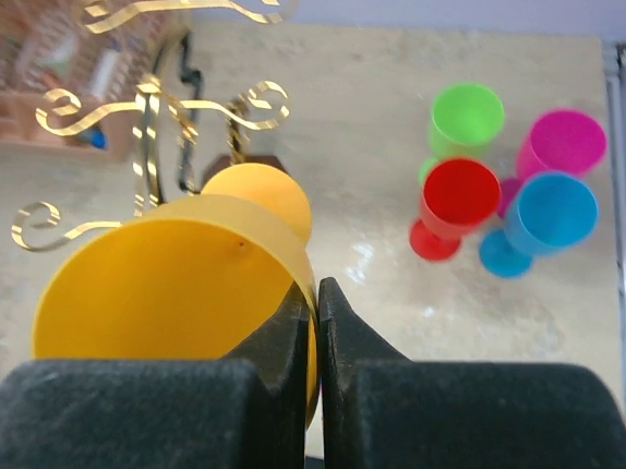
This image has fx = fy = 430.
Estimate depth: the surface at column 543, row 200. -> Approximately 18.7 inches.
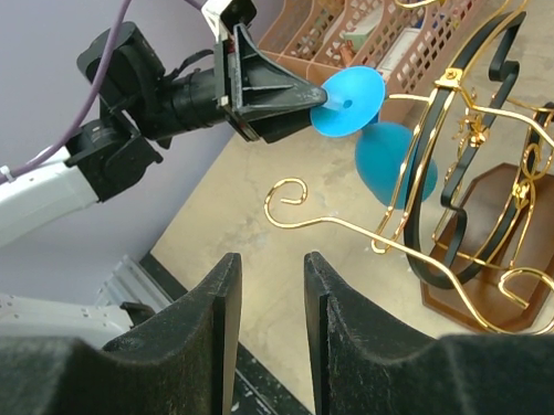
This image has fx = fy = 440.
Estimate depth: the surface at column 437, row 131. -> Approximately 12.9 inches.
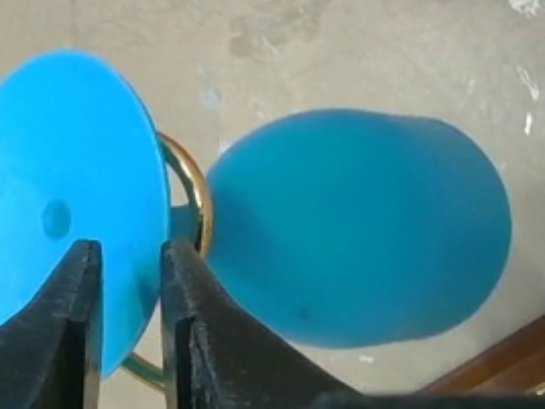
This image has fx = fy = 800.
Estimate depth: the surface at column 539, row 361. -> Approximately 14.8 inches.
